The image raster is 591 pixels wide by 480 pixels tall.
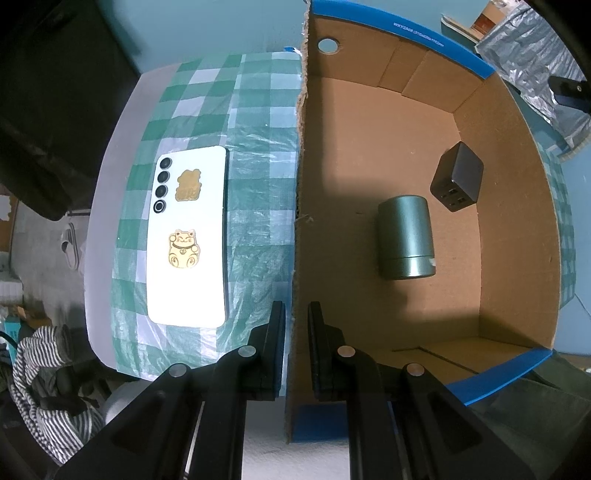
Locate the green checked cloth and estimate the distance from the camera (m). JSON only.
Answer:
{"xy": [258, 177], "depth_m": 0.192}

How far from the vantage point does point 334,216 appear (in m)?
0.189

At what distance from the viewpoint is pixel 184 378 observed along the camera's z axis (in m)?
0.062

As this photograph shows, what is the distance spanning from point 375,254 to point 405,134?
0.477 ft

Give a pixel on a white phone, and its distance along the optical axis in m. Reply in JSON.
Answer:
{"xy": [188, 236], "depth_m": 0.177}

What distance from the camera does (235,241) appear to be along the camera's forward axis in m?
0.183

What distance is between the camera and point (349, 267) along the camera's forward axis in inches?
7.24

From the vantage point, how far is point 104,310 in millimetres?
165

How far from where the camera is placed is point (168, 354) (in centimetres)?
16.6

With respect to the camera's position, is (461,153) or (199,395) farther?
(461,153)

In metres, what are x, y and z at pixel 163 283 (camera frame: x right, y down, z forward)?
(-0.113, 0.030, 0.172)

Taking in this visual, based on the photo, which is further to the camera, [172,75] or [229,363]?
[172,75]

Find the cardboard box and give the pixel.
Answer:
(297, 206)

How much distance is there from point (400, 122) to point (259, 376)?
27.1 cm

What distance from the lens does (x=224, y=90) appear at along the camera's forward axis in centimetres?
20.5

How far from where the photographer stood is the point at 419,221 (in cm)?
14.9

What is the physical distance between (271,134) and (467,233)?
23.4cm

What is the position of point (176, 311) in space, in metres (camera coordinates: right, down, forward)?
(-0.100, 0.054, 0.170)

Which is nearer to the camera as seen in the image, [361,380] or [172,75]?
[361,380]

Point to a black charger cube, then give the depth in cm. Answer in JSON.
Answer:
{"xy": [457, 176], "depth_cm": 16.5}

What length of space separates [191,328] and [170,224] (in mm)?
92

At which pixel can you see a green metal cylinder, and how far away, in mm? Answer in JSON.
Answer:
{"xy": [405, 236], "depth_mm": 152}
